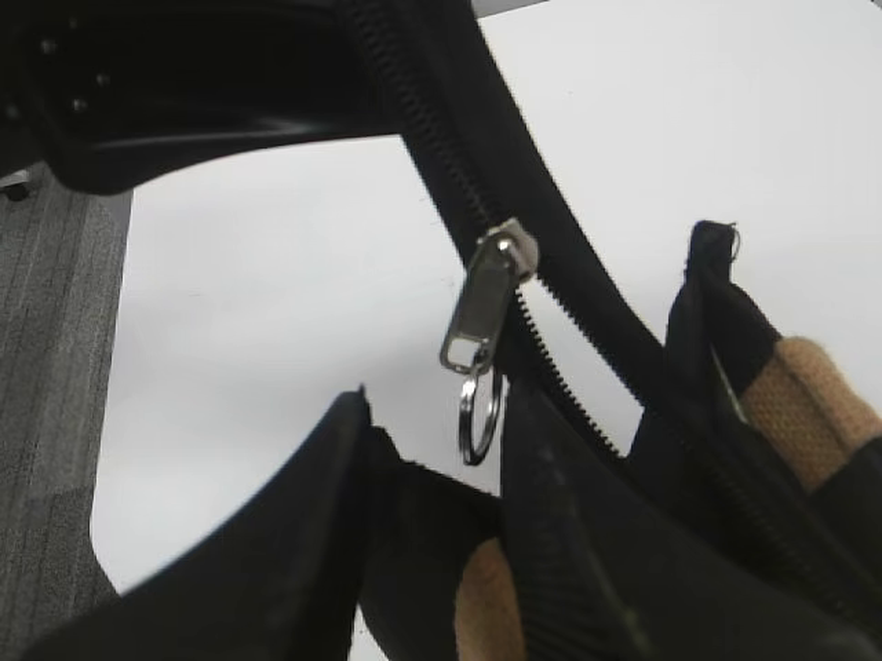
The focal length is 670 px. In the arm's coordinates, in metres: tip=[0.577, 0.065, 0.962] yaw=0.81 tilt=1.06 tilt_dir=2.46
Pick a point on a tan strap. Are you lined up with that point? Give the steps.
Tan strap: at (813, 400)
Going straight down, the gripper lands at: (501, 646)
Gap right in the image ≈ 0.075 m
Gap up in the image ≈ 0.014 m
Image right, in the arm's axes = (cos(yaw), sin(yaw)) = (cos(0.81), sin(0.81)) = (0.689, 0.724)
Image up, in the arm's axes = (-sin(yaw), cos(yaw)) = (-0.724, 0.689)
Move = gap right × image right + gap up × image up = 0.075 × (0.689, 0.724) + 0.014 × (-0.724, 0.689) = (0.042, 0.064) m
Target = tip + move = (0.577, 0.065) + (0.042, 0.064) = (0.619, 0.129) m
Length of the move = √(0.042² + 0.064²) = 0.077 m
Lined up (within 0.02 m)? 0.077 ≥ 0.02, so no
